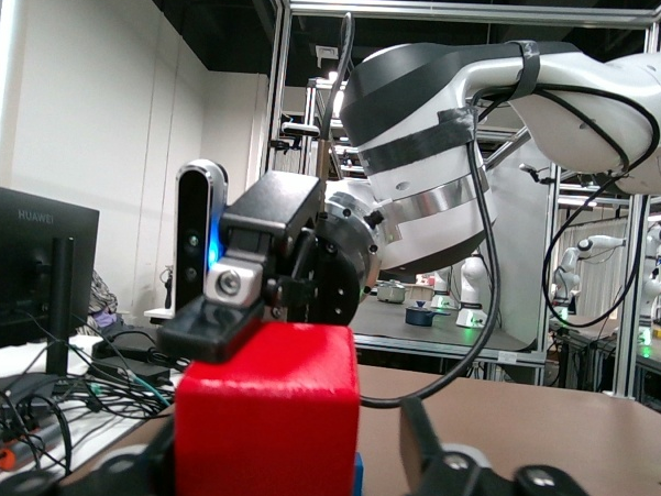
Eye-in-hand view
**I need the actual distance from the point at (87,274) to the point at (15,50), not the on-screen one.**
2187 mm

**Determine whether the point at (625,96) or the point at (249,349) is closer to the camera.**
the point at (249,349)

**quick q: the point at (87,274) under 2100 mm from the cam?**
yes

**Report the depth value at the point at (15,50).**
2472 mm

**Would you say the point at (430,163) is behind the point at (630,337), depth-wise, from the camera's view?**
no

